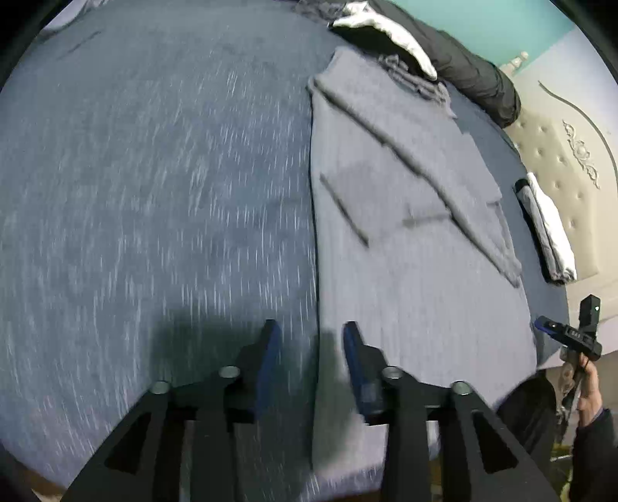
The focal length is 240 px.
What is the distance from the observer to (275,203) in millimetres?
197

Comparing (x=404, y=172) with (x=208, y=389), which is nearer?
(x=208, y=389)

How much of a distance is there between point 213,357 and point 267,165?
6.60 inches

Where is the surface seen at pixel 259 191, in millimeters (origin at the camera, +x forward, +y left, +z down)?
(194, 43, -63)

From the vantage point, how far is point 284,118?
0.233 m

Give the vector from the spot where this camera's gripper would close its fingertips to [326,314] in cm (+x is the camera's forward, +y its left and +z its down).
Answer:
(5.1, -1.2, 0.2)

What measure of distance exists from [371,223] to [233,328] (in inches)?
6.45

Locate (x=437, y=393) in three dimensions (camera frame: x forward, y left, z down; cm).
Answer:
(6.9, -4.6, 4.6)

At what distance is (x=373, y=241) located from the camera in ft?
0.749

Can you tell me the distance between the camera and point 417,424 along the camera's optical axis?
5.3 centimetres

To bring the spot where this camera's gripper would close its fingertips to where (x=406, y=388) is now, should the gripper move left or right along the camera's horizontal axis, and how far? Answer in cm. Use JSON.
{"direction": "right", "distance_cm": 3.3}

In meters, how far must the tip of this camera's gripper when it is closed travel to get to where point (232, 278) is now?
0.067

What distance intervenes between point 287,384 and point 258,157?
194mm

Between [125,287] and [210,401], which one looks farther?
[125,287]

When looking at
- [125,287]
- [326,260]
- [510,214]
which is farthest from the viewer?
[510,214]

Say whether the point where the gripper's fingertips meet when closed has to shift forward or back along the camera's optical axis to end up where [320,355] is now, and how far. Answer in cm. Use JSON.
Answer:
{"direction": "forward", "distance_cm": 3.7}

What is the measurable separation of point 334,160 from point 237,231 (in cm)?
13.8

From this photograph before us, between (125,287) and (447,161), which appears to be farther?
(447,161)

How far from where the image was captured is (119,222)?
135mm

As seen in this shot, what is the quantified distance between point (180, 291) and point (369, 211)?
192 millimetres

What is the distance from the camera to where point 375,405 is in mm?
69

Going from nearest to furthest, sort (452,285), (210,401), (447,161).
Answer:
(210,401)
(452,285)
(447,161)

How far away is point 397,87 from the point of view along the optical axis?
1.313 feet

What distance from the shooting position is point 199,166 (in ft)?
0.576

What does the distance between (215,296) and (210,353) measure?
0.039m

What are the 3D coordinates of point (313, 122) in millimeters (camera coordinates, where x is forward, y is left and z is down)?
(250, -4, -171)

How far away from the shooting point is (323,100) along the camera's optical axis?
267 mm
